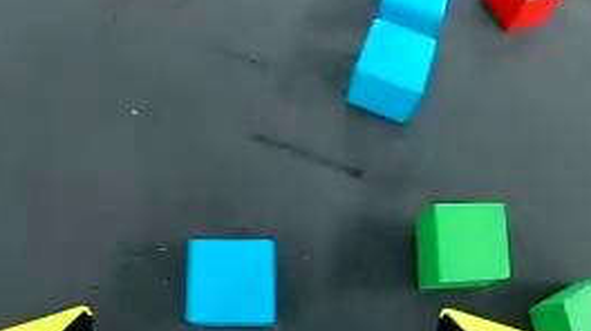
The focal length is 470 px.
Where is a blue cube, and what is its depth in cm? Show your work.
Position in the image: (229, 269)
Edge pixels: (186, 282), (274, 282)
Size in the image = 274 - 186 = 88 px
True size: about 3.1 cm
Distance from the camera = focal length * true size / size in the image = 470 * 3.1 / 88 = 16.6 cm
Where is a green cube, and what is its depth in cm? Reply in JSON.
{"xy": [462, 244], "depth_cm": 16.4}
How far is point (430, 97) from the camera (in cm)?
22.0
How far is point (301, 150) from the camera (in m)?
0.211
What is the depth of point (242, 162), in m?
0.210
